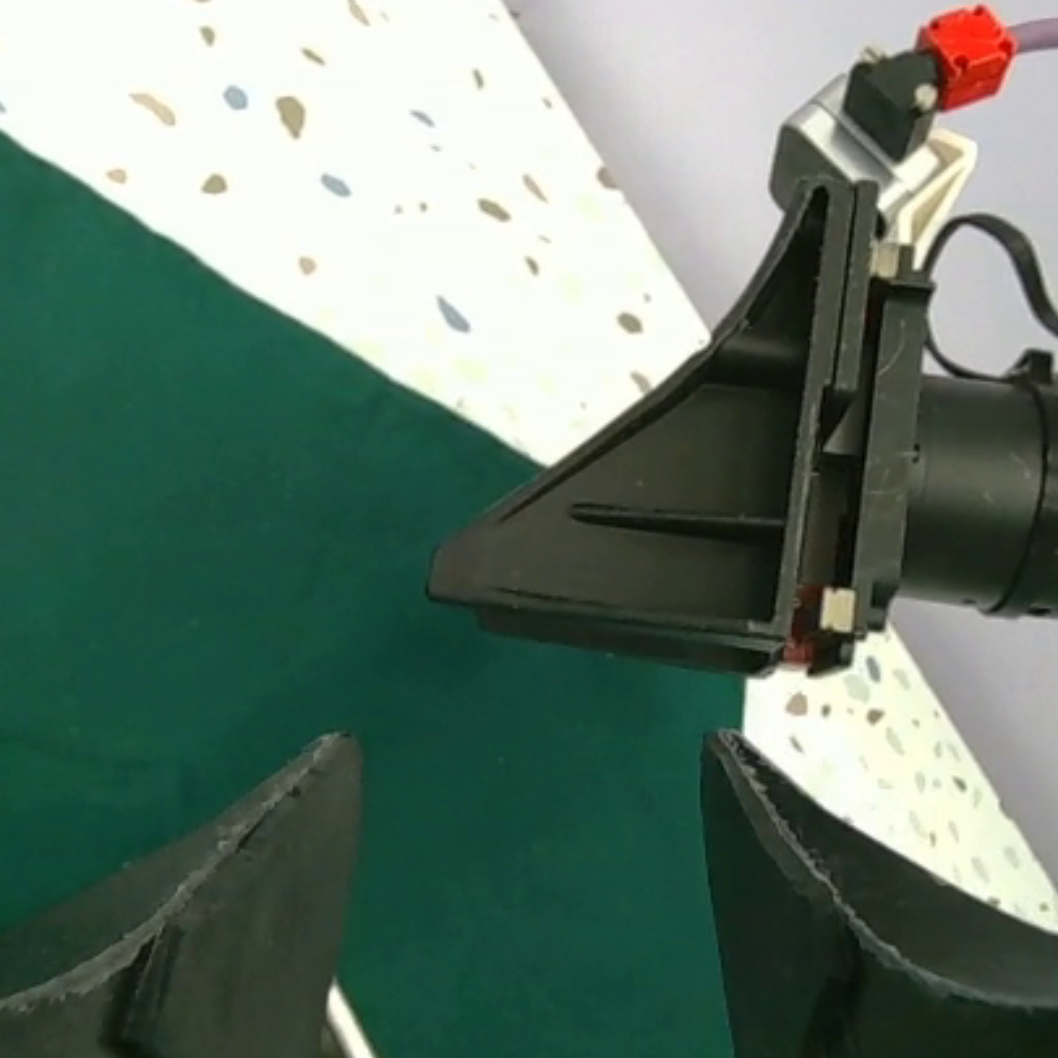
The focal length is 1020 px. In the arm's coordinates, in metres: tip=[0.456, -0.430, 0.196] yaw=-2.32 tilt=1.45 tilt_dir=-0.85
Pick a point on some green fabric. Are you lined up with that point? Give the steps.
Green fabric: pixel (87, 529)
Going straight down, the gripper lands at: (142, 959)
Error right in the image: about -0.043 m
Error up in the image: about 0.117 m
Image right, in the arm's axes = (cos(yaw), sin(yaw)) = (cos(-2.32), sin(-2.32)) = (-0.681, -0.732)
Image up, in the arm's axes = (-sin(yaw), cos(yaw)) = (0.732, -0.681)
Move = error right * image right + error up * image up = -0.043 * (-0.681, -0.732) + 0.117 * (0.732, -0.681) = (0.115, -0.048) m
Target = tip + move = (0.456, -0.430) + (0.115, -0.048) = (0.571, -0.478) m
Distance to move = sqrt(0.115^2 + (-0.048)^2) = 0.125 m
Lined up (within 0.02 m)? 0.125 >= 0.02, so no
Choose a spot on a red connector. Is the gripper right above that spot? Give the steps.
Red connector: pixel (970, 40)
Going straight down, the gripper lands at: (142, 959)
Error right in the image: about 0.084 m
Error up in the image: about 0.190 m
Image right, in the arm's axes = (cos(yaw), sin(yaw)) = (cos(-2.32), sin(-2.32)) = (-0.681, -0.732)
Image up, in the arm's axes = (-sin(yaw), cos(yaw)) = (0.732, -0.681)
Move = error right * image right + error up * image up = 0.084 * (-0.681, -0.732) + 0.190 * (0.732, -0.681) = (0.082, -0.191) m
Target = tip + move = (0.456, -0.430) + (0.082, -0.191) = (0.538, -0.621) m
Distance to move = sqrt(0.082^2 + (-0.191)^2) = 0.208 m
Lined up (within 0.02 m)? 0.208 >= 0.02, so no
